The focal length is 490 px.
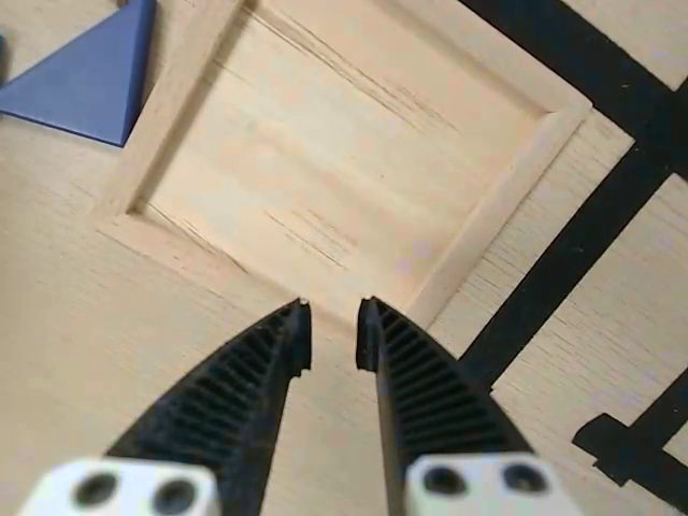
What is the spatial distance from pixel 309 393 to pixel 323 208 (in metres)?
0.077

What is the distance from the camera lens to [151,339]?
0.624 ft

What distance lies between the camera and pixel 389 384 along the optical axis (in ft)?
0.325

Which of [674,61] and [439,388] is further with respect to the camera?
[674,61]

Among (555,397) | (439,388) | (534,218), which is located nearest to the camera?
(439,388)

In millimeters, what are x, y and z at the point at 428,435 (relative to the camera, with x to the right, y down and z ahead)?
(16, 32, 85)

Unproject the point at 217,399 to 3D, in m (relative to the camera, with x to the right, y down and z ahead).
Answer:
(-0.022, 0.028, 0.092)

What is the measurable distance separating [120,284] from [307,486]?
11.6 cm

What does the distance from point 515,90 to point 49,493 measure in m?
0.161

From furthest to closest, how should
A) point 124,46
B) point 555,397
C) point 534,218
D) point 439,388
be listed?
point 555,397 > point 534,218 > point 124,46 > point 439,388

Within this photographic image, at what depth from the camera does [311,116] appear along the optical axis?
16.4cm

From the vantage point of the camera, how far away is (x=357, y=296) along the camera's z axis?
0.602 feet

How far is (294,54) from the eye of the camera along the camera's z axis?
0.158 metres

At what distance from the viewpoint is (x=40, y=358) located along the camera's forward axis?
0.193 meters

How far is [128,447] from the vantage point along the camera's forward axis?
0.264 feet

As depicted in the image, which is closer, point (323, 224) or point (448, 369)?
point (448, 369)

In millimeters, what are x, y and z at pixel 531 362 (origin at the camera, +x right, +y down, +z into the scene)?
(77, 44, 193)

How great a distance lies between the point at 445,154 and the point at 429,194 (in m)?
0.015

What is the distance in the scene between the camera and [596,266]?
181 millimetres

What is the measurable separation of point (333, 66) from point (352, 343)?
101 millimetres

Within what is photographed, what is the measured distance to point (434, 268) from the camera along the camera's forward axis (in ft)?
0.588

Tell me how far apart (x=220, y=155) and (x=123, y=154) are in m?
0.031

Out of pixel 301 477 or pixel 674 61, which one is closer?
pixel 674 61
